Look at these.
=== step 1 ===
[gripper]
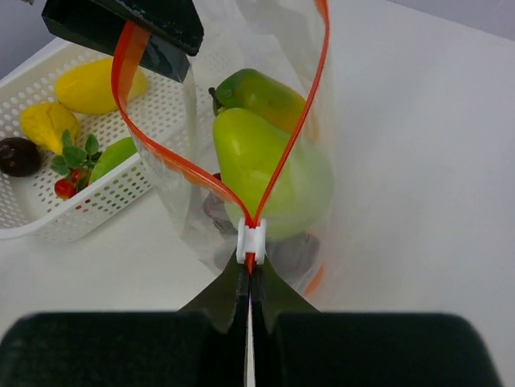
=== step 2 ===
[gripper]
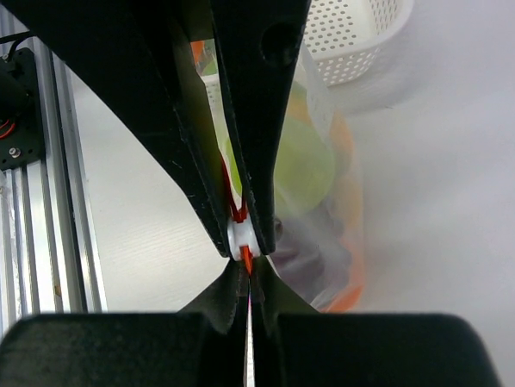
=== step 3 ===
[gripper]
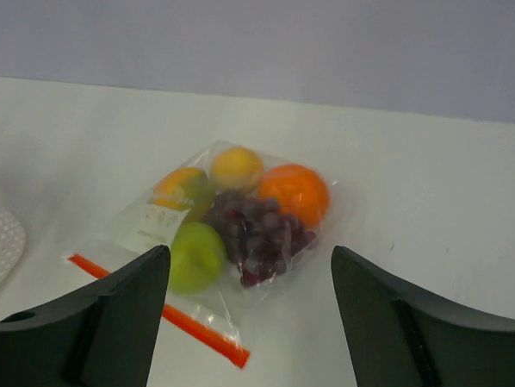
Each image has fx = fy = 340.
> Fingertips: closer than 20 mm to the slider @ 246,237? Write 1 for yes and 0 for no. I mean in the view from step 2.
0
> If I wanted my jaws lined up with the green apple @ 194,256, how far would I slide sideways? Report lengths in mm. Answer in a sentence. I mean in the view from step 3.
The side-to-side move that centers the gripper on the green apple @ 194,256 is 56 mm to the left.
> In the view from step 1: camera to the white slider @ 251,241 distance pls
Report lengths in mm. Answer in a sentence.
The distance between the lens and the white slider @ 251,241 is 123 mm.
